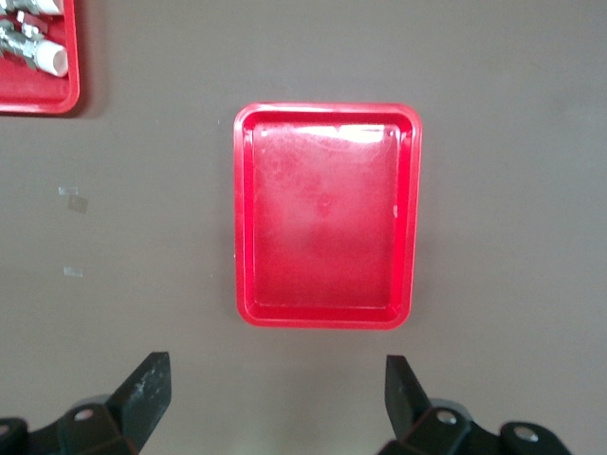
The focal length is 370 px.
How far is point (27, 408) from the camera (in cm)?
63.8
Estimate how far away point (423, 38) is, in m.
0.51
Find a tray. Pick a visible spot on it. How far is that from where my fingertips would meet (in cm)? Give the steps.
Where the fingertips would meet: pixel (281, 362), depth ≈ 16.4 cm
Tray: pixel (327, 216), depth ≈ 56.1 cm
Ahead = object depth − fingertip depth = 56.1 − 16.4 = 39.7 cm
Right of the fingertips ≈ 4.4 cm
Down from the fingertips ≈ -7.9 cm
Distance = √(ahead² + right² + down²) = √(39.7² + 4.4² + (-7.9)²) = 40.7 cm
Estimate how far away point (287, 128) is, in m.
0.54
